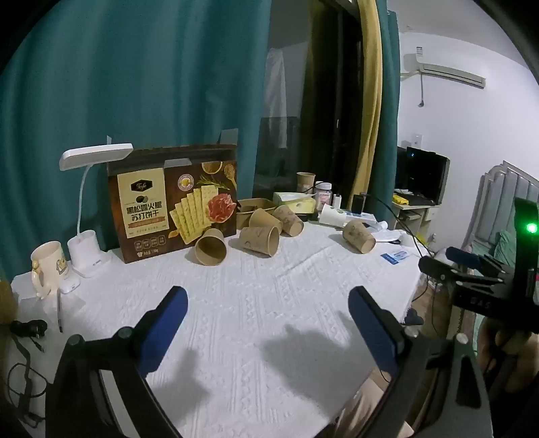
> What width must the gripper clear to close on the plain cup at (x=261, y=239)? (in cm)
My estimate is 6.0 centimetres.
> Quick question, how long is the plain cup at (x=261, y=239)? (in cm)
Approximately 10.4 centimetres.
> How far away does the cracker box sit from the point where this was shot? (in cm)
The camera is 44.3 centimetres from the cracker box.
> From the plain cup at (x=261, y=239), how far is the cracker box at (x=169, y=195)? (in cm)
Roughly 24.3 centimetres in a straight line.
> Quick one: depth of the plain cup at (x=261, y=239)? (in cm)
Estimated at 49.0 centimetres.
